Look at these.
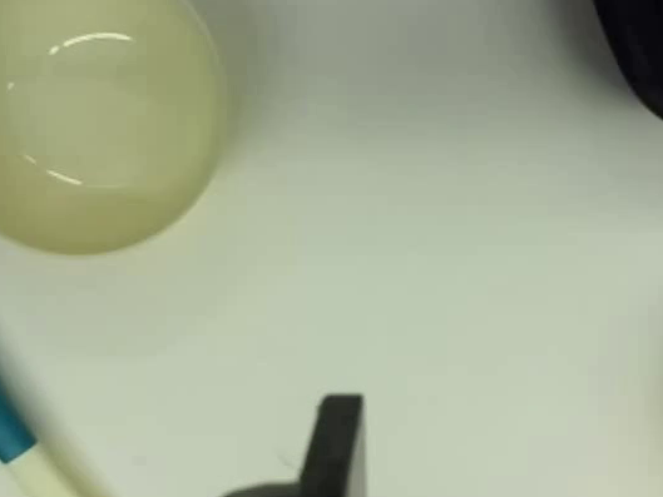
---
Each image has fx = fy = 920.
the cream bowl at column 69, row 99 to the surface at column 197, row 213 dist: 5 cm
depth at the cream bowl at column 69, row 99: 28 cm
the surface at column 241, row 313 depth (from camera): 29 cm
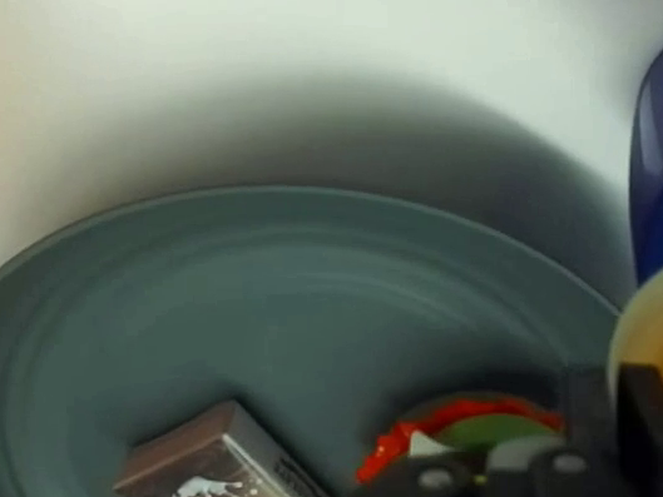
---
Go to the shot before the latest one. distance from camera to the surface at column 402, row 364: 29 cm
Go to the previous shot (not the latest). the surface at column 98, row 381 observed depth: 30 cm
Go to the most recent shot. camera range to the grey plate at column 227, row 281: 29 cm
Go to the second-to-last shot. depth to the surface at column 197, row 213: 29 cm
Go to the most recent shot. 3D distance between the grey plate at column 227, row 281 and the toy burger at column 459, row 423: 8 cm
